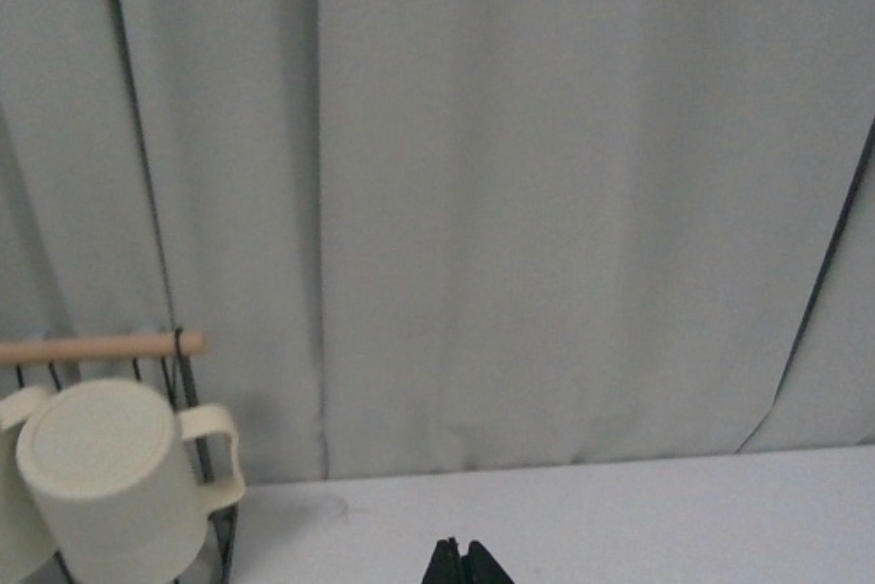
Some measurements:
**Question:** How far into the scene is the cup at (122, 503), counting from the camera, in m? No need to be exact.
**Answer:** about 0.33 m

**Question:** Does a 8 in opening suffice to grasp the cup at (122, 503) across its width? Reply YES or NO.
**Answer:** YES

